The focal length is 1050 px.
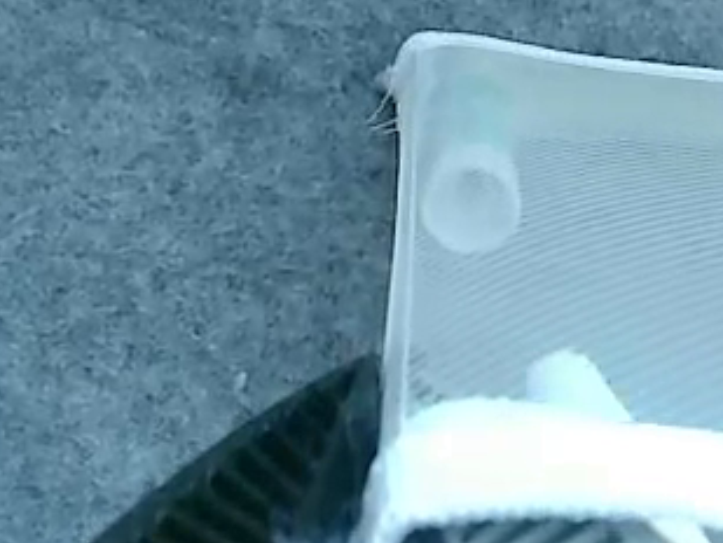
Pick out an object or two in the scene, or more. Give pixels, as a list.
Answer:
- white round-ended stick (572,382)

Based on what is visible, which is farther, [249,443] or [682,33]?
[682,33]

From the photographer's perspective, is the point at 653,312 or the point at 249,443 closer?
the point at 249,443

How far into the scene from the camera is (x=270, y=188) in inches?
10.50

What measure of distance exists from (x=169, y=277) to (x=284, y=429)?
158 millimetres

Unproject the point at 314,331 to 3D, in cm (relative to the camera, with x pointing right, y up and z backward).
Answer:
(-1.2, -1.5, -26.7)

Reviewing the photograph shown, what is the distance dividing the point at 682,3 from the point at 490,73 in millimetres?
53

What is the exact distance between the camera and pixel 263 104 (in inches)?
10.50

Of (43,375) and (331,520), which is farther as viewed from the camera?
(43,375)

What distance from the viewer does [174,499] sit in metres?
0.103

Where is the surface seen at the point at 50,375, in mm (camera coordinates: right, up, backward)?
(-77, -26, -269)

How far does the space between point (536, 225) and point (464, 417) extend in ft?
0.501

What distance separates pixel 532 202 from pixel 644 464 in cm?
15.8

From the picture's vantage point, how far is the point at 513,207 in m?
0.255

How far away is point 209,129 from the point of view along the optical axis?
0.876ft

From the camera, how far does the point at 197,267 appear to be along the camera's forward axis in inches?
10.54

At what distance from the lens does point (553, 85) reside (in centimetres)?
26.5

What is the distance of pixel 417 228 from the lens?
25.5cm
